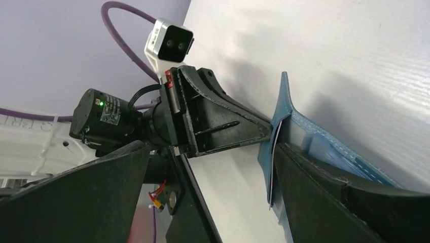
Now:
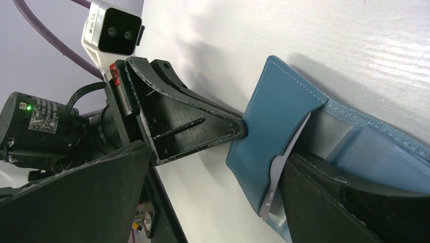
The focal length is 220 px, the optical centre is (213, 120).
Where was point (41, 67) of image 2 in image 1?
[97, 62]
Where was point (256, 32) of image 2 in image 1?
[294, 53]
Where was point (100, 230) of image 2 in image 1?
on the gripper
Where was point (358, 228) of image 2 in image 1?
on the gripper
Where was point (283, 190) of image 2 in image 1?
on the gripper
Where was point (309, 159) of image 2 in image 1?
on the gripper
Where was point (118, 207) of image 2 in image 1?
on the gripper
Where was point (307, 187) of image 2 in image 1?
on the gripper
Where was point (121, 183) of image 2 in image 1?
on the gripper
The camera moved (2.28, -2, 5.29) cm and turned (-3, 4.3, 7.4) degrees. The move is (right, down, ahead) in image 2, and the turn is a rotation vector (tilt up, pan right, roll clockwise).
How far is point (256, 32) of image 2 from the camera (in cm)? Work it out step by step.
Match in image 1: (294, 53)
Lens distortion: small
Without the rotation = (294, 53) rotated by (3, -4.3, -7.4) degrees = (267, 33)
Shift in x = 267 - 256 = 11 px
Pixels from centre = 267 - 213 = 54 px
Depth = (focal length · move right - pixels from centre · move ahead) / shift = (220 · 2.28 - 54 · 5.29) / 11 = (501.6 - 285.66) / 11 = 215.94 / 11 = 19.6 cm
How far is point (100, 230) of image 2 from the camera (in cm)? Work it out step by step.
Match in image 1: it moves with the camera, so can't triangulate
Depth by eye ≈ 8.7 cm
